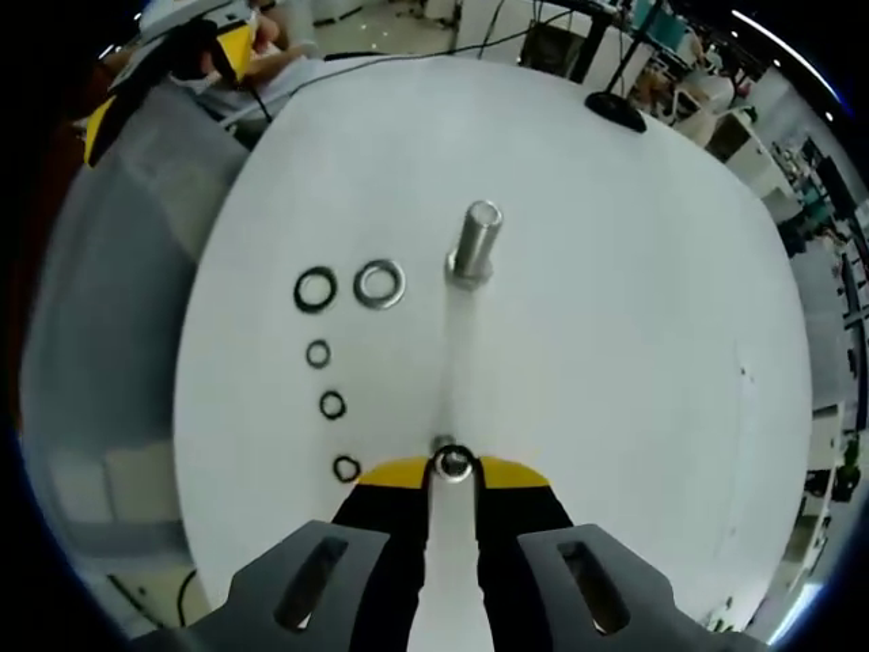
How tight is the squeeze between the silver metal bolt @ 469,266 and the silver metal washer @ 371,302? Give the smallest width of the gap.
Approximately 1.1 in

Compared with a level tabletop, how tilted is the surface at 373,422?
Approximately 0°

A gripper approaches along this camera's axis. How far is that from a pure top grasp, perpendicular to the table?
Approximately 16°

